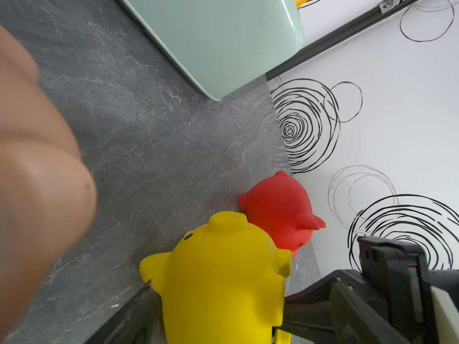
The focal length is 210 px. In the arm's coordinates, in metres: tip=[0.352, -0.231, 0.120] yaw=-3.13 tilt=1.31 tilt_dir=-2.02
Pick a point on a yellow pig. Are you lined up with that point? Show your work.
Yellow pig: pixel (218, 280)
Going straight down, the gripper lands at: (100, 299)
Gap right in the image ≈ 0.026 m
Gap up in the image ≈ 0.009 m
Image right, in the arm's axes = (cos(yaw), sin(yaw)) = (cos(-3.13), sin(-3.13)) = (-1.000, -0.012)
Image up, in the arm's axes = (-sin(yaw), cos(yaw)) = (0.012, -1.000)
Move = gap right × image right + gap up × image up = 0.026 × (-1.000, -0.012) + 0.009 × (0.012, -1.000) = (-0.026, -0.009) m
Target = tip + move = (0.352, -0.231) + (-0.026, -0.009) = (0.326, -0.240) m
Distance to move = √((-0.026)² + (-0.009)²) = 0.028 m
Lined up (within 0.02 m)? 0.028 ≥ 0.02, so no
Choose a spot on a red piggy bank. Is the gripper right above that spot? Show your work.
Red piggy bank: pixel (276, 205)
Going straight down, the gripper lands at: (100, 299)
Gap right in the image ≈ 0.171 m
Gap up in the image ≈ 0.117 m
Image right, in the arm's axes = (cos(yaw), sin(yaw)) = (cos(-3.13), sin(-3.13)) = (-1.000, -0.012)
Image up, in the arm's axes = (-sin(yaw), cos(yaw)) = (0.012, -1.000)
Move = gap right × image right + gap up × image up = 0.171 × (-1.000, -0.012) + 0.117 × (0.012, -1.000) = (-0.170, -0.119) m
Target = tip + move = (0.352, -0.231) + (-0.170, -0.119) = (0.182, -0.350) m
Distance to move = √((-0.170)² + (-0.119)²) = 0.208 m
Lined up (within 0.02 m)? 0.208 ≥ 0.02, so no
